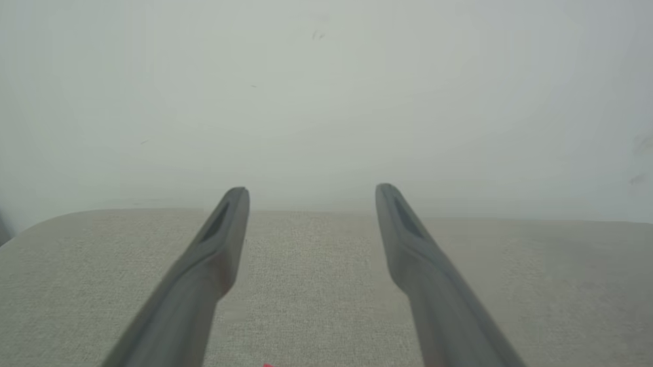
Q: Pixel (140, 50) or pixel (481, 207): which one is farther away from the camera?
A. pixel (140, 50)
B. pixel (481, 207)
A: B. pixel (481, 207)
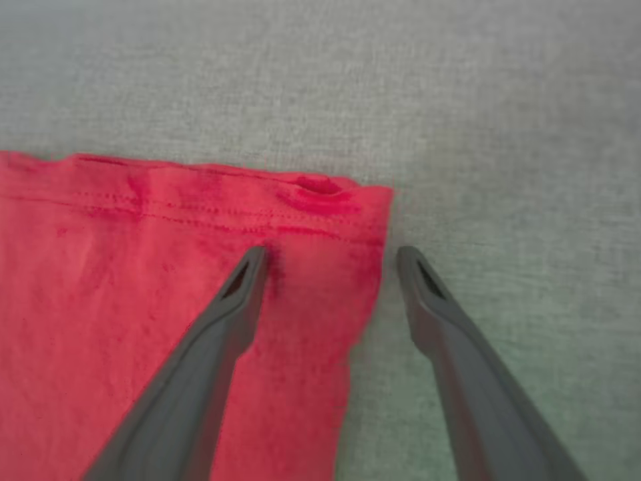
Q: Pixel (242, 61) or pixel (292, 278): which one is farther away from the camera?
A. pixel (242, 61)
B. pixel (292, 278)
A: A. pixel (242, 61)
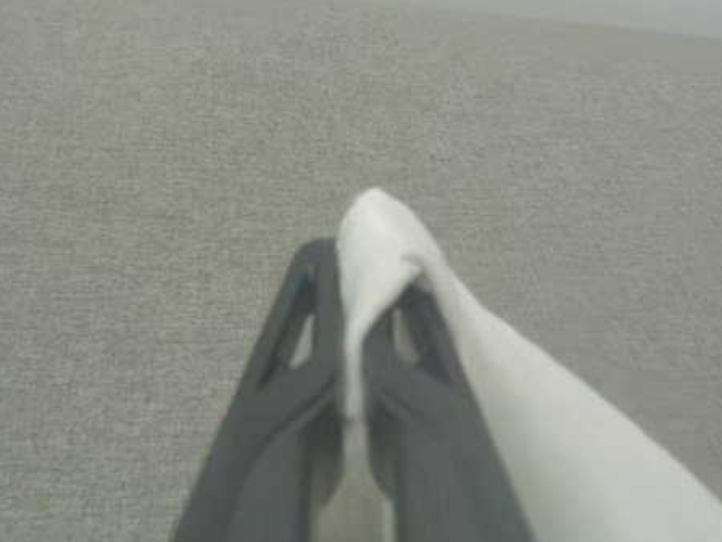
Q: Pixel (39, 339) or pixel (651, 305): which one is farther away from the camera?
A. pixel (39, 339)
B. pixel (651, 305)
A: B. pixel (651, 305)
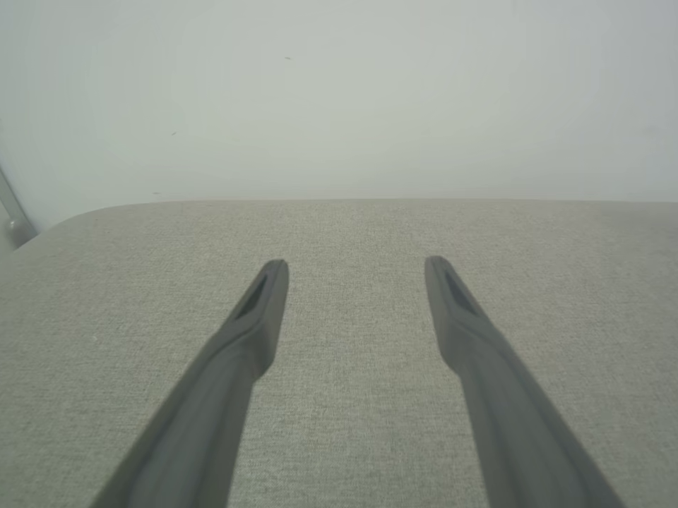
Q: Pixel (417, 107) or pixel (569, 396): which one is farther away from the camera?
A. pixel (569, 396)
B. pixel (417, 107)
A: B. pixel (417, 107)
